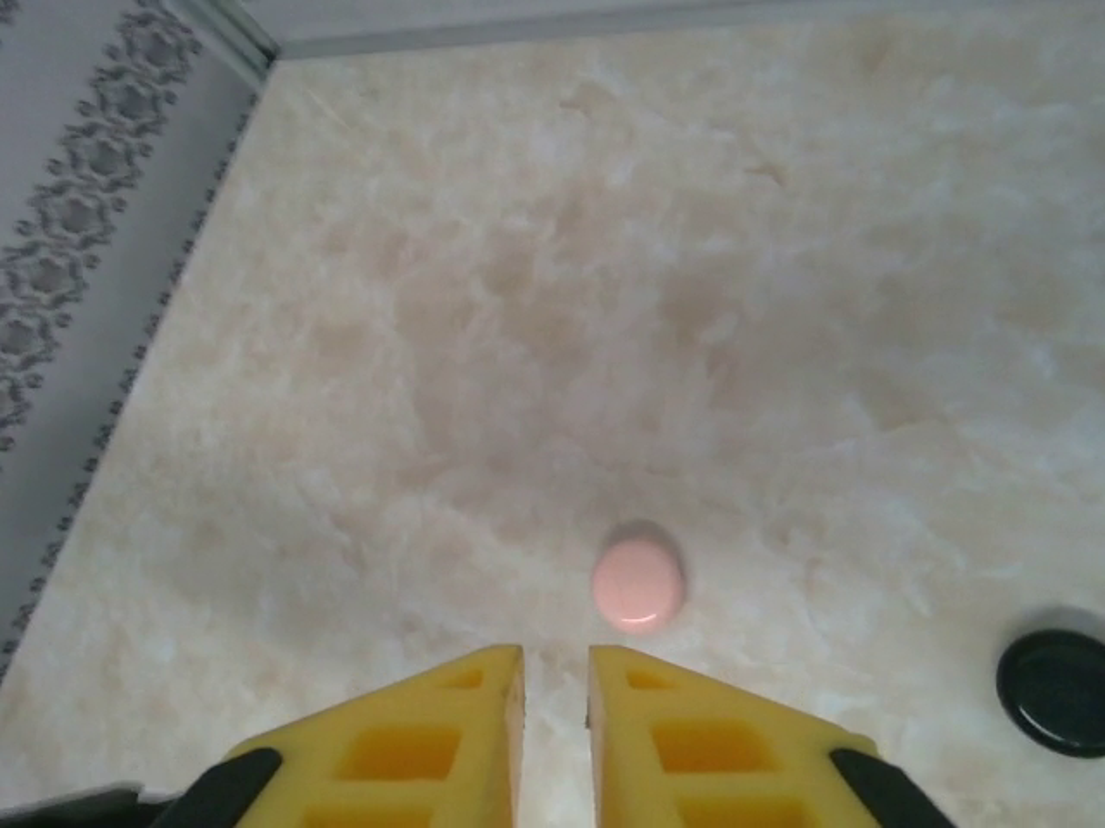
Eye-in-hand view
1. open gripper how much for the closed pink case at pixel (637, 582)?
1.9 inches
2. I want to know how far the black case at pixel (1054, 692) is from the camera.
10.7 inches
